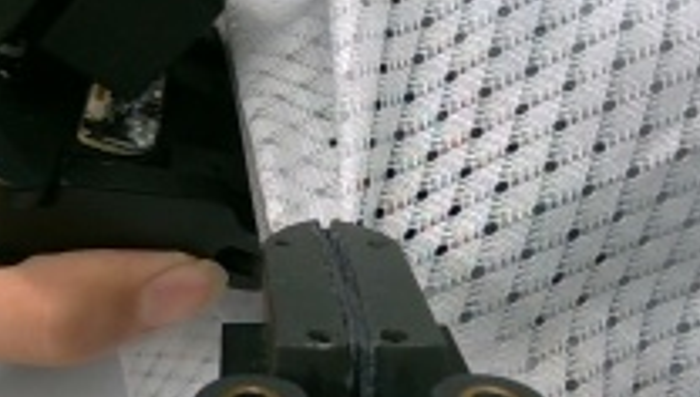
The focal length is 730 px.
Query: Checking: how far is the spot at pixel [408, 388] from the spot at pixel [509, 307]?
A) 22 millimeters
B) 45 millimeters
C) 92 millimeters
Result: C
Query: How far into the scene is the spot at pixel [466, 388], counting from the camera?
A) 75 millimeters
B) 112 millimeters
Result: A
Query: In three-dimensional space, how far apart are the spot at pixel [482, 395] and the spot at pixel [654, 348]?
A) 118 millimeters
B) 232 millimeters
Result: A
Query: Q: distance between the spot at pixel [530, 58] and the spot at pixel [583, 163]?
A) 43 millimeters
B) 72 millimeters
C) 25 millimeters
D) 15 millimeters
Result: C
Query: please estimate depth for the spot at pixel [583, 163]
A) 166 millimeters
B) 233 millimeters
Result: A
